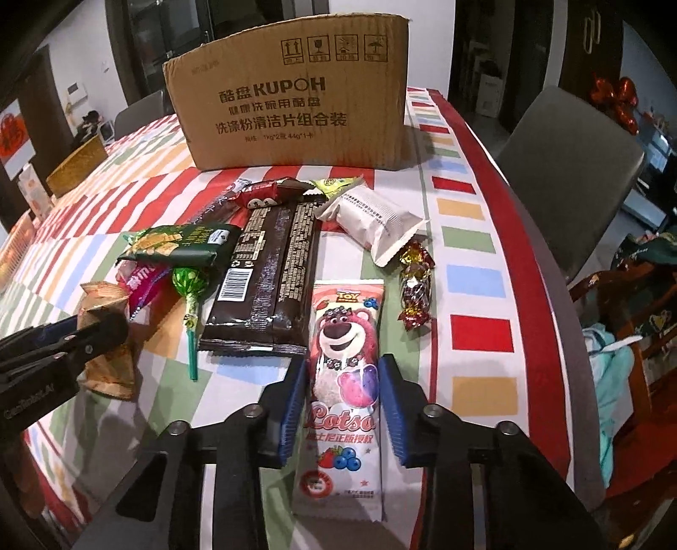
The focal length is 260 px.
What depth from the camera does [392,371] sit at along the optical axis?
0.340ft

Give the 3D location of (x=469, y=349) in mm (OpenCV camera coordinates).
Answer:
(70, 32, 129)

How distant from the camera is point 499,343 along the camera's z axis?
0.13 m

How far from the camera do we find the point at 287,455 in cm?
6.8

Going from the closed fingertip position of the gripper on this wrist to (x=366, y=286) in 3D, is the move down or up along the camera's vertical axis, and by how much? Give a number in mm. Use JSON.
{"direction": "up", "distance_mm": 40}

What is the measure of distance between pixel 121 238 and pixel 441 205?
12.78 inches

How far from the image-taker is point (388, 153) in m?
0.21

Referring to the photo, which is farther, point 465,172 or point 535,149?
point 535,149

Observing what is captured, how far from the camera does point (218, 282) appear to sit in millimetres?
160

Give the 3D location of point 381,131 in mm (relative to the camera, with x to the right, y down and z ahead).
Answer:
(33, -136, 190)

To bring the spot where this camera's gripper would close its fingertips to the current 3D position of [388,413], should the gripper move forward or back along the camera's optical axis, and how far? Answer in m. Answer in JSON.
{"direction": "back", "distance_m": 0.037}

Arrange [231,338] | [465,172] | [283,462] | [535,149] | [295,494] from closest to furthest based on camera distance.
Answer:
[283,462] < [295,494] < [231,338] < [465,172] < [535,149]

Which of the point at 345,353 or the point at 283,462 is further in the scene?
the point at 345,353

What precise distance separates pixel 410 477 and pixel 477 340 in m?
0.08

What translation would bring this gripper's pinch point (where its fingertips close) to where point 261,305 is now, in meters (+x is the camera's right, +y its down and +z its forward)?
(-0.044, -0.029, 0.005)

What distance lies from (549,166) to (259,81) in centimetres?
64.0

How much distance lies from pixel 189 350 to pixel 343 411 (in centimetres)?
9.5

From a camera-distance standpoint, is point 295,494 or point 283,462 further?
point 295,494

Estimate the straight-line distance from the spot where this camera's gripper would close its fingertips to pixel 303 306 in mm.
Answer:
37

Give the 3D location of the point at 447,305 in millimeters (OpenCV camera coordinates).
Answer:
(62, 8, 145)

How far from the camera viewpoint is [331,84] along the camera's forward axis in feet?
0.52

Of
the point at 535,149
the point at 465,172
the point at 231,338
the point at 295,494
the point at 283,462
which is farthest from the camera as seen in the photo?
the point at 535,149

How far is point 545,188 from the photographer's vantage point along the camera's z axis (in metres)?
0.46

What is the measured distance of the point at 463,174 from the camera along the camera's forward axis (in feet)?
0.73

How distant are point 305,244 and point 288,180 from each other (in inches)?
2.07

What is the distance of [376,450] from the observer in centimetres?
9.6

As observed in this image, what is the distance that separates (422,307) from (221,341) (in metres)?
0.11
